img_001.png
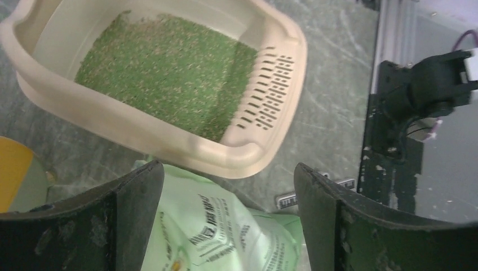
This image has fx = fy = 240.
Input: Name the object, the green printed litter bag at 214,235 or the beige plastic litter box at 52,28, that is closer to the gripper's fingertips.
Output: green printed litter bag
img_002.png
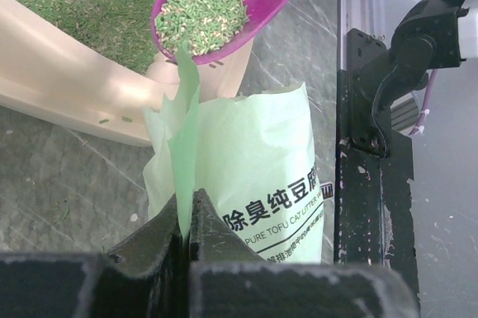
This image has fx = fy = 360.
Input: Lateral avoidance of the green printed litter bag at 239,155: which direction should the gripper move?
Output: left
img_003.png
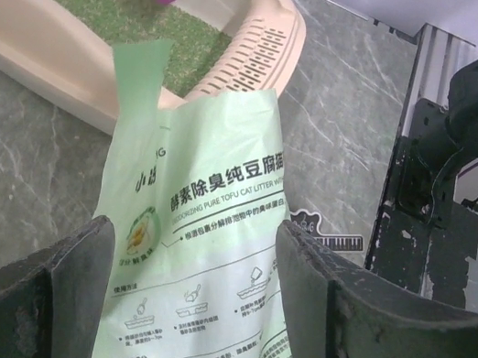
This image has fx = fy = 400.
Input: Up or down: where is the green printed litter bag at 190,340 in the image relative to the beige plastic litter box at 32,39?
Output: down
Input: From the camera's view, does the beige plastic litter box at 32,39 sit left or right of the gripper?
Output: left
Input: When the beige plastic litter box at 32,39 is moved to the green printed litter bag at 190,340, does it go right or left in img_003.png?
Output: right
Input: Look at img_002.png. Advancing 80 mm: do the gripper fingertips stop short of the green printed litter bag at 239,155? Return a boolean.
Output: False
